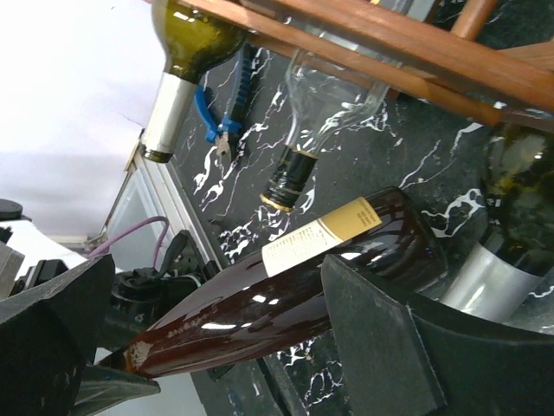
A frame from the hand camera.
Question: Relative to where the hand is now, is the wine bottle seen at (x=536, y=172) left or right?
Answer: right

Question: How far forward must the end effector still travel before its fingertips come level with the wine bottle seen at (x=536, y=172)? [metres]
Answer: 0.030

